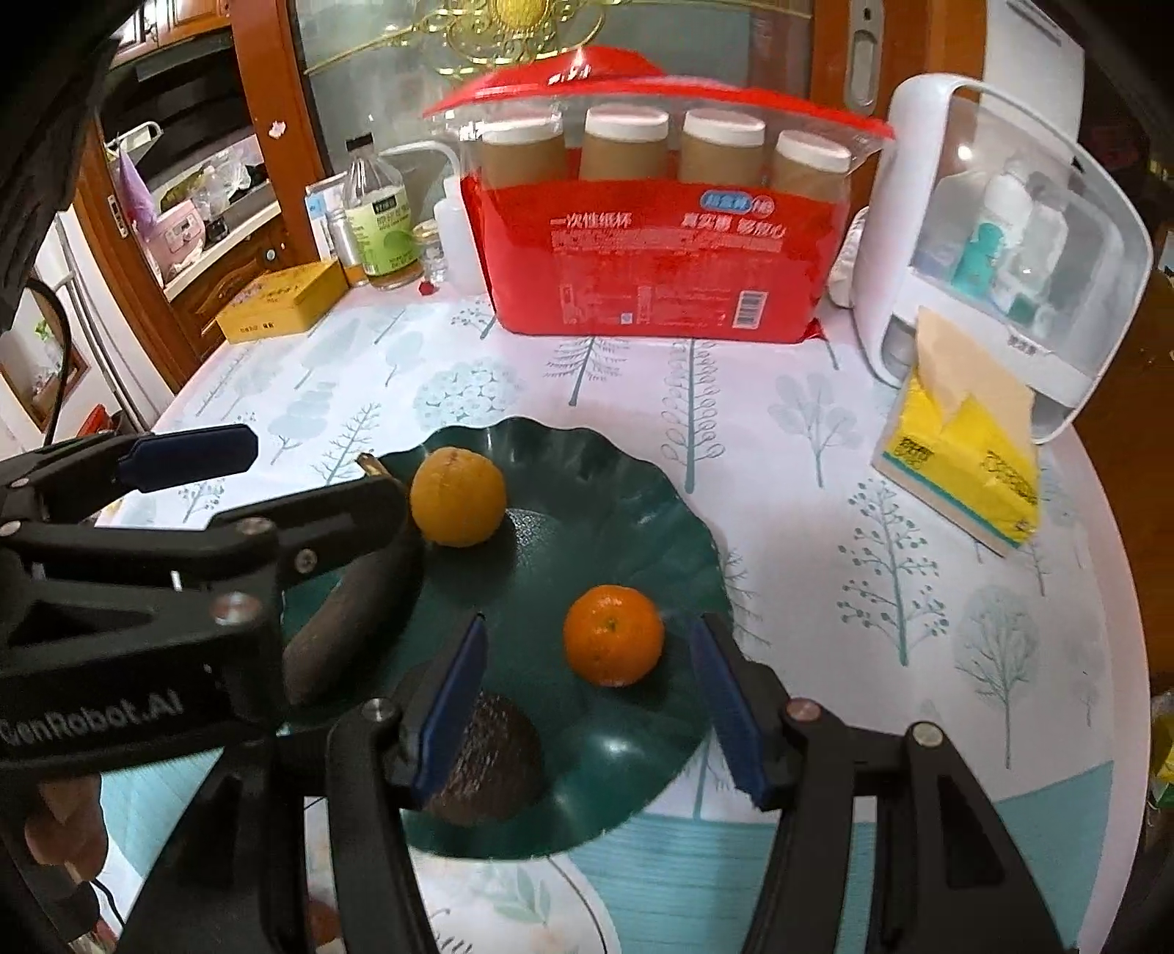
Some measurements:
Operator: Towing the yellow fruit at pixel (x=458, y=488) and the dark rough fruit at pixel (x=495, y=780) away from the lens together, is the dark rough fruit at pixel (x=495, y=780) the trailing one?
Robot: yes
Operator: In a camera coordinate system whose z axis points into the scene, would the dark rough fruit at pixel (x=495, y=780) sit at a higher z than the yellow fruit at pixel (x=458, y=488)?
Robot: no
